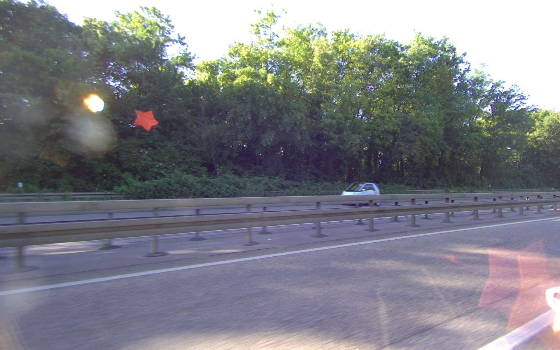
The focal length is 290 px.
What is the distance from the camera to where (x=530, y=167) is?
4990 centimetres

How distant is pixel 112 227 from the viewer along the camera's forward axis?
499 cm

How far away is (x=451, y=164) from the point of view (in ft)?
127

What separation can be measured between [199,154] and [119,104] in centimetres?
763

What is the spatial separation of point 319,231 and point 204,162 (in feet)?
59.7

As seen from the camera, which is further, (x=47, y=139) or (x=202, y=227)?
(x=47, y=139)

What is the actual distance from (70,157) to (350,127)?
23586 mm

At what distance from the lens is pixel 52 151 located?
1738 centimetres

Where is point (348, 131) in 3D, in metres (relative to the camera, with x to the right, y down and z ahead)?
(6.30, -4.12, 27.35)

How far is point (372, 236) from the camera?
7108 mm

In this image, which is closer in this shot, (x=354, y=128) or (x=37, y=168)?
(x=37, y=168)

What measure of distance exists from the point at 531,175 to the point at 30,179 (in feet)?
219

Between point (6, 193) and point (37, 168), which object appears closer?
point (6, 193)

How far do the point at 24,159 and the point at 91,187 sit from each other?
3864 mm

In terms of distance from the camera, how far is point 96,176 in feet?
63.6

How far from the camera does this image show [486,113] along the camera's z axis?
45.0m

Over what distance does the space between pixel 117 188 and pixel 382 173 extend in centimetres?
2778

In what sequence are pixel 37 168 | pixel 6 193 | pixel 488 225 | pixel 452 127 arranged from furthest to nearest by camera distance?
pixel 452 127 > pixel 37 168 > pixel 6 193 > pixel 488 225

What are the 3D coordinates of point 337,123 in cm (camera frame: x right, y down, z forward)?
(526, -494, 2756)

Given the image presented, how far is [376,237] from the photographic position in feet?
22.6

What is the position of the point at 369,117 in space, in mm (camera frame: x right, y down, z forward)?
(10316, -6781, 33884)

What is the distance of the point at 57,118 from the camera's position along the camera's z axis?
17.5 m

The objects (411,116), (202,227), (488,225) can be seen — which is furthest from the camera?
(411,116)
